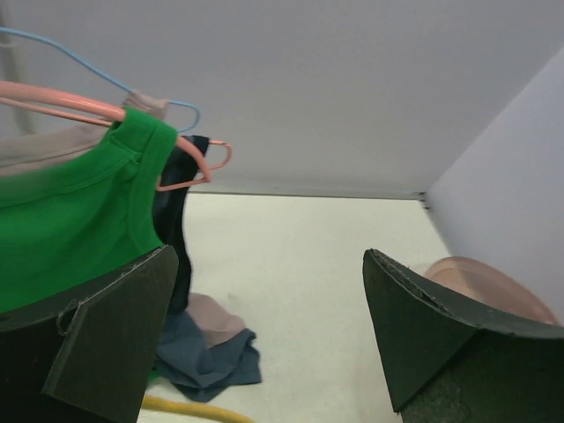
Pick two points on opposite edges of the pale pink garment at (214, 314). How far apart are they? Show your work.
Actual size ~ 8.9 cm
Edges: (202, 294), (229, 339)
Apparent size = sqrt((229 - 202)**2 + (339 - 294)**2) = 52 px
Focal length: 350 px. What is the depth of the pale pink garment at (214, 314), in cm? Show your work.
Distance from the camera = focal length * actual size / apparent size = 350 * 8.9 / 52 = 59.9 cm
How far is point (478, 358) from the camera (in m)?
0.062
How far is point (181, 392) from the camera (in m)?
0.539
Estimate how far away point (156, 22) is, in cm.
53.3
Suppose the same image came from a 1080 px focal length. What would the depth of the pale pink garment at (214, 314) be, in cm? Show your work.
Distance from the camera = focal length * actual size / apparent size = 1080 * 8.9 / 52 = 184.8 cm
